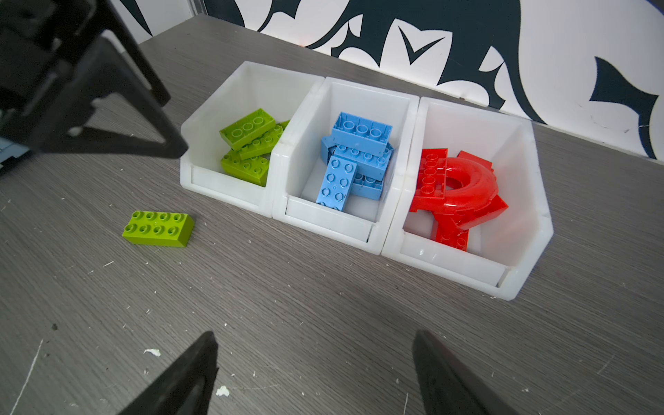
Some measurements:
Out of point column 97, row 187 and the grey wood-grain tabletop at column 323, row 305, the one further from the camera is point column 97, row 187.
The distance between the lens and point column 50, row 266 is 0.256 m.
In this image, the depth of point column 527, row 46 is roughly 0.360 m.
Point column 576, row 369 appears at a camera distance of 0.205 m.
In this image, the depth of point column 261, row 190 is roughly 0.252 m.
